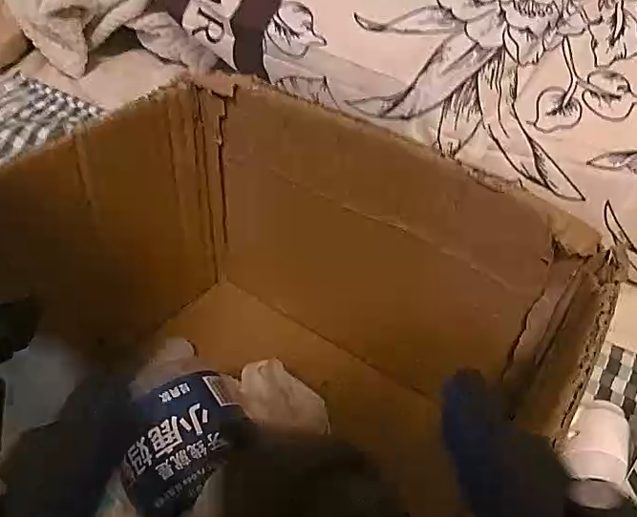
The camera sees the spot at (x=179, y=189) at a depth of 12 inches.
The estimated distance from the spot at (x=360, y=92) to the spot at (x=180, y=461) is 12 inches.
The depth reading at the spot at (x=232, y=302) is 14 inches.
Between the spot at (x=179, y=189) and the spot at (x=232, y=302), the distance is 3 inches.
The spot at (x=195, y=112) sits 12 inches from the camera.
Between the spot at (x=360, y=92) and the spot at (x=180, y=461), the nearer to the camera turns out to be the spot at (x=180, y=461).
